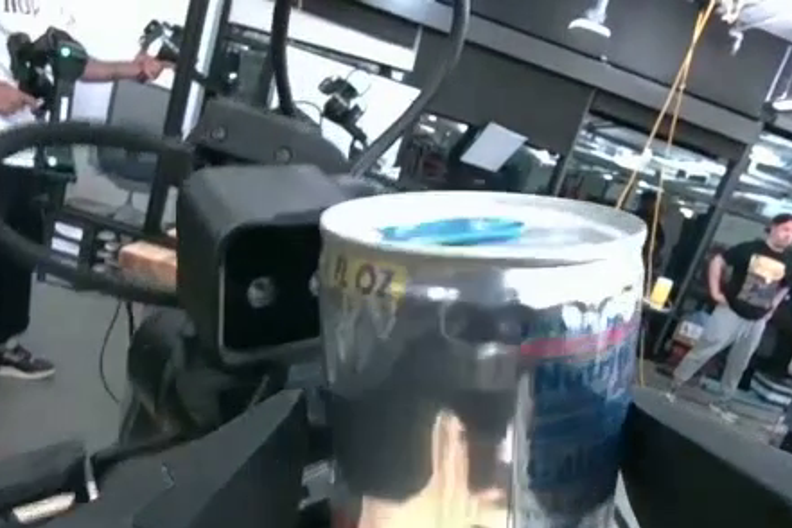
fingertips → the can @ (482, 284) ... 43 mm
